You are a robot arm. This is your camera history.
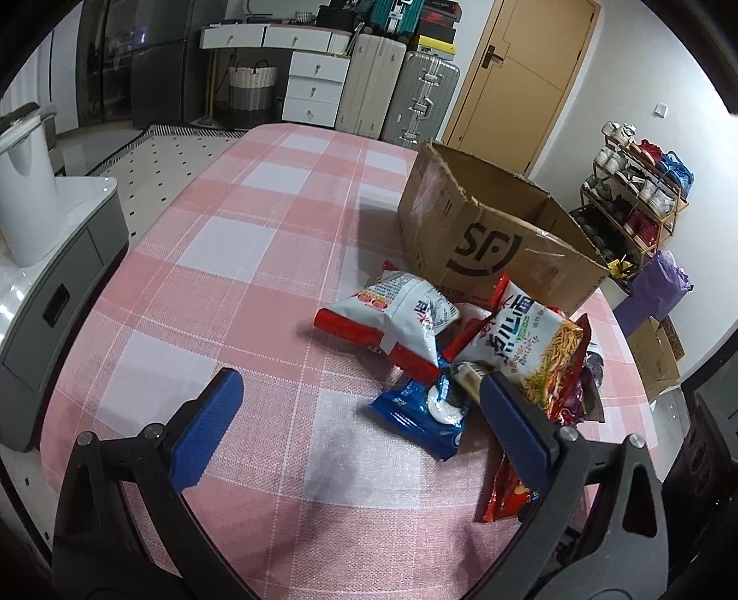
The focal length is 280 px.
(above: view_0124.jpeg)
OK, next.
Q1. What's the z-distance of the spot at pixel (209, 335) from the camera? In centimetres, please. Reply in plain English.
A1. The spot at pixel (209, 335) is at a depth of 20.1 cm.

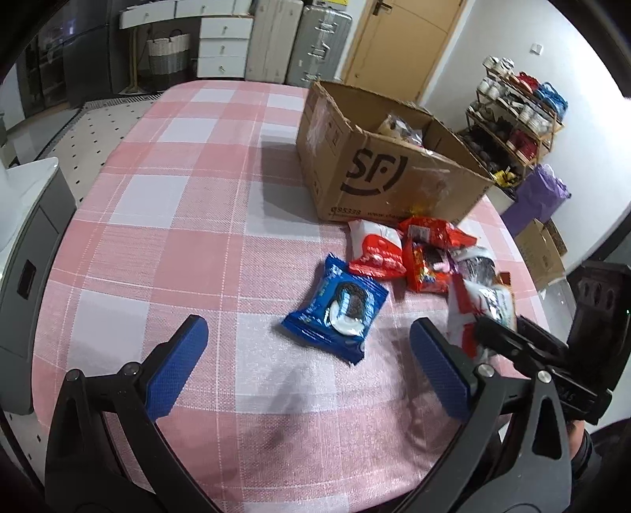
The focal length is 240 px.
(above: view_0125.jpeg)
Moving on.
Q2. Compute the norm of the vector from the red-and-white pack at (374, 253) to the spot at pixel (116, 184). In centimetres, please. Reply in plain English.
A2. The distance separating the red-and-white pack at (374, 253) and the spot at pixel (116, 184) is roughly 32.4 cm.

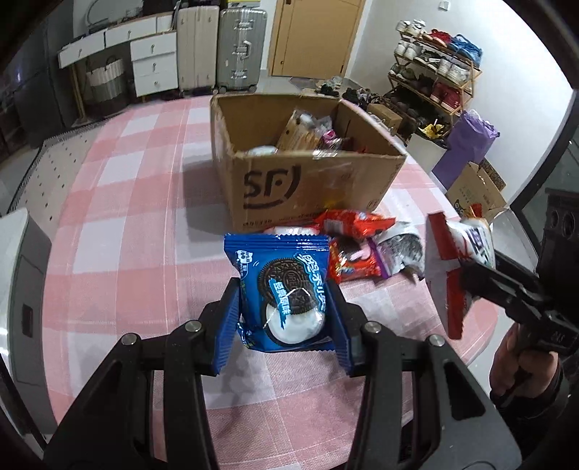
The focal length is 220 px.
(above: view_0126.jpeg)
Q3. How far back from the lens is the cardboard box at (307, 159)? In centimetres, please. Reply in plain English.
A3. The range from the camera to the cardboard box at (307, 159) is 20.3 cm.

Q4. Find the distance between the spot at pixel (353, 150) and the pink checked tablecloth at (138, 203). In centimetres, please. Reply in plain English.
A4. The spot at pixel (353, 150) and the pink checked tablecloth at (138, 203) are 34.5 cm apart.

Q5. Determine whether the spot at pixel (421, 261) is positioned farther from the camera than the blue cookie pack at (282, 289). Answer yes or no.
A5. Yes

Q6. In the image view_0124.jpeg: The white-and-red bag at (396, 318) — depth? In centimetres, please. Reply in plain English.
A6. The camera depth at the white-and-red bag at (396, 318) is 19.3 cm.

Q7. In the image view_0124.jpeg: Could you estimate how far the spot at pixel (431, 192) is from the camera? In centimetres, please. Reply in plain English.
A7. The distance between the lens and the spot at pixel (431, 192) is 27.3 cm.

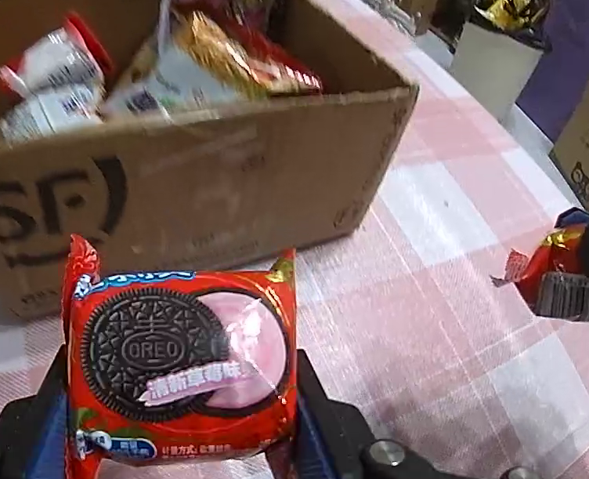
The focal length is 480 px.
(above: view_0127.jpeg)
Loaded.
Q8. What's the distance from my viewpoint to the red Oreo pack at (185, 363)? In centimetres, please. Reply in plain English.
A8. The depth of the red Oreo pack at (185, 363) is 9.5 cm.

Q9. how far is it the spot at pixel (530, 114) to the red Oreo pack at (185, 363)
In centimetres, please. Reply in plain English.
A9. The distance separating the spot at pixel (530, 114) and the red Oreo pack at (185, 363) is roughly 182.5 cm.

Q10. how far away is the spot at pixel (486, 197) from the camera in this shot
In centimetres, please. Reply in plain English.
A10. The camera is separated from the spot at pixel (486, 197) by 39.5 cm.

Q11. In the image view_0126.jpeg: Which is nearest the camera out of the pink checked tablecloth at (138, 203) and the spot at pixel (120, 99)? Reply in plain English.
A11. Between the pink checked tablecloth at (138, 203) and the spot at pixel (120, 99), the one that comes first in depth is the pink checked tablecloth at (138, 203).

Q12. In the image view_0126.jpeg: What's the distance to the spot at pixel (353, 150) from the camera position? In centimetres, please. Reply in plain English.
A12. The camera sees the spot at pixel (353, 150) at a depth of 33.7 cm.

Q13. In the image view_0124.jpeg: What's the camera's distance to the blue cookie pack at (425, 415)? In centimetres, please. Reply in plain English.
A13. Looking through the camera, the blue cookie pack at (425, 415) is about 17.4 cm away.

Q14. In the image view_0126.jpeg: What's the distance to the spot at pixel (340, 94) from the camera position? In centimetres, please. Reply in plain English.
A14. In camera coordinates, the spot at pixel (340, 94) has a depth of 202.8 cm.

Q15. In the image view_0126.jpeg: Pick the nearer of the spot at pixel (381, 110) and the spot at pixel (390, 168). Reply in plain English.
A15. Between the spot at pixel (390, 168) and the spot at pixel (381, 110), the nearer to the camera turns out to be the spot at pixel (390, 168).

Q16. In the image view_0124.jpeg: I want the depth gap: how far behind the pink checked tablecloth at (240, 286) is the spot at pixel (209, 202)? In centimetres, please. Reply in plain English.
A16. Subtracting the depth of the pink checked tablecloth at (240, 286) from that of the spot at pixel (209, 202) gives 6.9 cm.

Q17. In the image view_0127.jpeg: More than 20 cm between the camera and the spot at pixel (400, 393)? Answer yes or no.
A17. Yes

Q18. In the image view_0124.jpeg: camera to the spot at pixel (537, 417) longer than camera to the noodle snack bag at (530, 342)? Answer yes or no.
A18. No

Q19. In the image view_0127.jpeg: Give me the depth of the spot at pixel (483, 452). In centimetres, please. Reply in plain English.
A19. From where the picture was taken, the spot at pixel (483, 452) is about 25.1 cm away.

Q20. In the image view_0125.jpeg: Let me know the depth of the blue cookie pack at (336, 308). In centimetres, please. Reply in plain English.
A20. As far as I can tell, the blue cookie pack at (336, 308) is 18.6 cm from the camera.

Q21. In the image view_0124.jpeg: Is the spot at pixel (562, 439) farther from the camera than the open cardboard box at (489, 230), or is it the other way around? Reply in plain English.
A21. Ranking the spot at pixel (562, 439) and the open cardboard box at (489, 230) by depth, the farther comes out as the open cardboard box at (489, 230).

